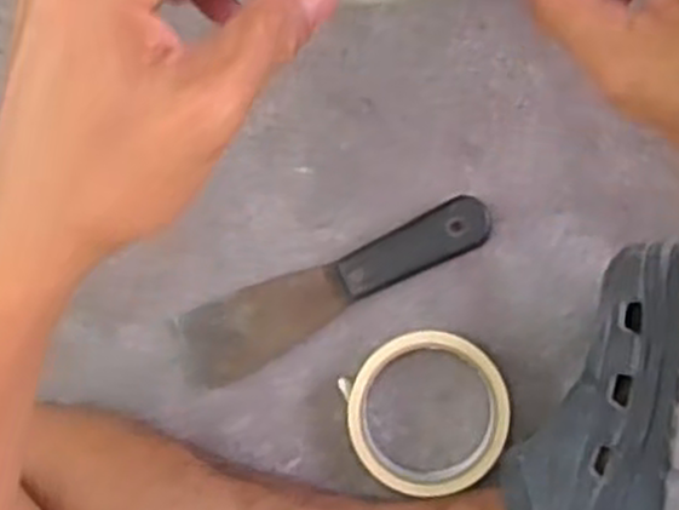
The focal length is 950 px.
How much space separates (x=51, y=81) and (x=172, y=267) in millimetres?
348

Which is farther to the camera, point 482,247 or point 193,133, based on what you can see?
point 482,247

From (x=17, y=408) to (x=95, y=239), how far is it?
0.208ft

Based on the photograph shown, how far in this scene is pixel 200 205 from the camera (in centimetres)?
60.4

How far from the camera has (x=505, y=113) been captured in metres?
0.581

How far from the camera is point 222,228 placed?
600mm

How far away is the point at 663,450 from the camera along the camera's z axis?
469 millimetres

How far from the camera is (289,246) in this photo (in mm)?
590

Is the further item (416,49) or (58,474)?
(416,49)

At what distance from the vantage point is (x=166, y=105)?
0.885 feet

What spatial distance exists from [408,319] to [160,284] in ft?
0.521

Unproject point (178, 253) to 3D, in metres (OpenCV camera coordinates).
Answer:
(-0.102, -0.001, 0.608)

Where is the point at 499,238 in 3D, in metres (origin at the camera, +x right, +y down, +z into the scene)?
(0.099, -0.011, 0.585)

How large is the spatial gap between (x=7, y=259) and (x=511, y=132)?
37.0cm

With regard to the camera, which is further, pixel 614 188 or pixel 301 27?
pixel 614 188

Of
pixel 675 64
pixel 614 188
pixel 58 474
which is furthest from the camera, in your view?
pixel 614 188

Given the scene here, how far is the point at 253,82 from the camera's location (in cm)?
28.5

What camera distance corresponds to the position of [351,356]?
0.588 metres

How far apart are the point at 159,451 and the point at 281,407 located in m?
0.110

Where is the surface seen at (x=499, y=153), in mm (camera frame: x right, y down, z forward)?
(99, -63, 584)

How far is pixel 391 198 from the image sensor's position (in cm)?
58.7

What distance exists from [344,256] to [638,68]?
1.049 feet

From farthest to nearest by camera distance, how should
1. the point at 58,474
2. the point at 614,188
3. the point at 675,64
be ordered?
1. the point at 614,188
2. the point at 58,474
3. the point at 675,64
